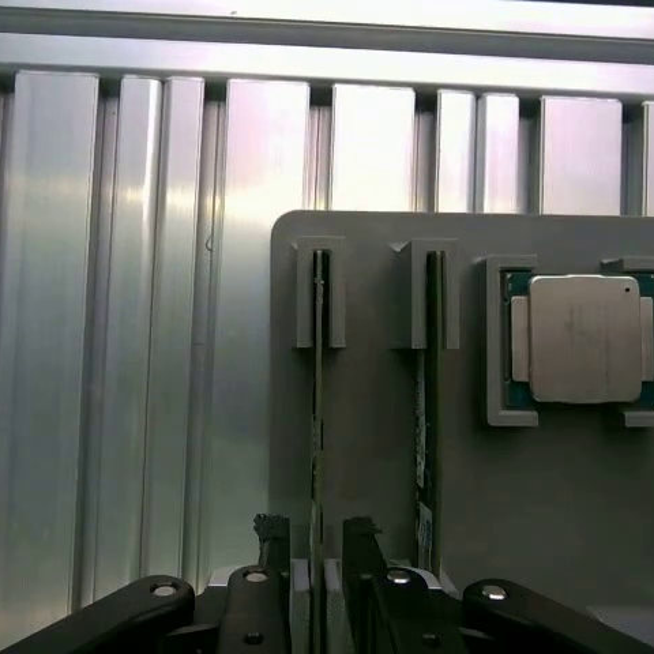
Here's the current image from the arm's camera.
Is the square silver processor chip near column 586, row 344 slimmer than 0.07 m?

Yes

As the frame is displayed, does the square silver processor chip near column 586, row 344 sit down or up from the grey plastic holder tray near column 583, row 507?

Up

